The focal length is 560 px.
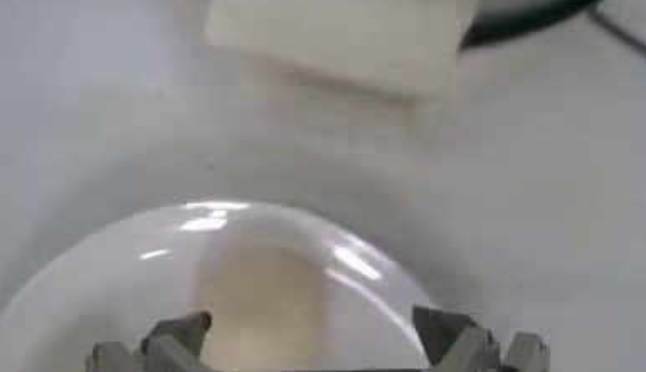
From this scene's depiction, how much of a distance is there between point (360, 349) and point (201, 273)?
0.109 m

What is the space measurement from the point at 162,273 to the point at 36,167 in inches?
4.43

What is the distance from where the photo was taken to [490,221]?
1.225 feet

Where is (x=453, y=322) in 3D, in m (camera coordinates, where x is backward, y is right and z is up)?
(-0.216, 0.050, -0.053)

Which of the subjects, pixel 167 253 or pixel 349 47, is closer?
pixel 349 47

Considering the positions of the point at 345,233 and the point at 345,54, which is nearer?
the point at 345,54

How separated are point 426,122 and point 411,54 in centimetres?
20.8

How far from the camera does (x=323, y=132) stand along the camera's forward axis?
37.6 centimetres

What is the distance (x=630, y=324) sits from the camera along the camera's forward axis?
0.367 m

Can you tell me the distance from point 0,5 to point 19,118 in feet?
0.270

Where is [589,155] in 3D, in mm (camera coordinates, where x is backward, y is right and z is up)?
(-389, 183, 21)

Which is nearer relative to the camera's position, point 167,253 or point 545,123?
point 167,253

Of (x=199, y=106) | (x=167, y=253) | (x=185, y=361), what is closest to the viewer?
(x=185, y=361)

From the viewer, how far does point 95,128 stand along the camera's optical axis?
36.1 cm

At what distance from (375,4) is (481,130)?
9.00 inches

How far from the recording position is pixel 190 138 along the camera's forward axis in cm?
36.6

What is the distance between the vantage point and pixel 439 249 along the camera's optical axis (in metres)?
0.366

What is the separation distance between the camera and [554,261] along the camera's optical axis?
1.219 ft

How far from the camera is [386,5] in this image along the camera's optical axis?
17.8 cm

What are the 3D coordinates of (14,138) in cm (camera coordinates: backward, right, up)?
(-35.4, -20.3, 3.1)

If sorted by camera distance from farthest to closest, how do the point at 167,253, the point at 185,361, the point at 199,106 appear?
1. the point at 199,106
2. the point at 167,253
3. the point at 185,361

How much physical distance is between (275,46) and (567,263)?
28.0 centimetres

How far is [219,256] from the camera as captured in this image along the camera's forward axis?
0.336 metres
